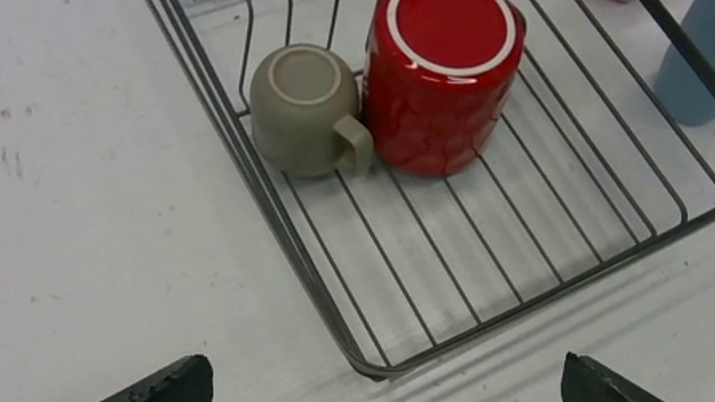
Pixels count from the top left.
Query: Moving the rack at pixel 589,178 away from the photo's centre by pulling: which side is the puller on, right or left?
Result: right
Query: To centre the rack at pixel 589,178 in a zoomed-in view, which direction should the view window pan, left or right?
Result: right
